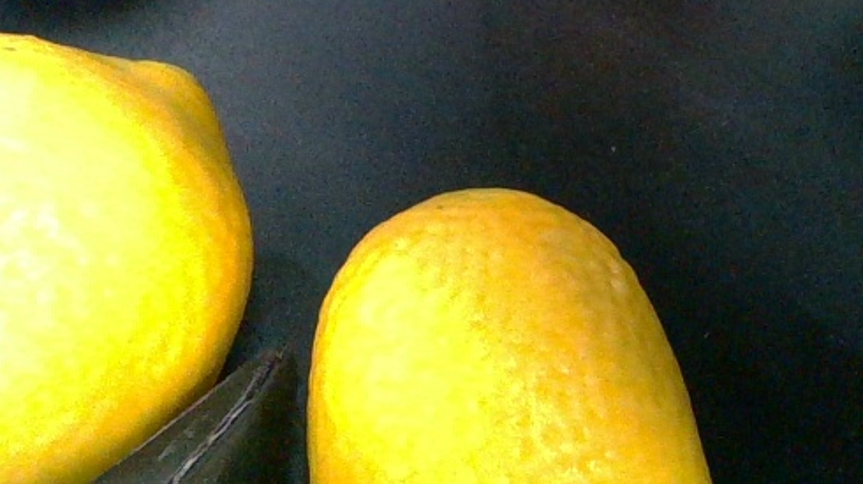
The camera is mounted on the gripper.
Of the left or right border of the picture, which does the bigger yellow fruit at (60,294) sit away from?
right
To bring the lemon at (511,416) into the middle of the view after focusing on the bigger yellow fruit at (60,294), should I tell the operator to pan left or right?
right
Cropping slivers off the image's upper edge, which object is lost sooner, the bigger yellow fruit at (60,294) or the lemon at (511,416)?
the bigger yellow fruit
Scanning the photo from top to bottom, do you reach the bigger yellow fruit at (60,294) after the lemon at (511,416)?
no
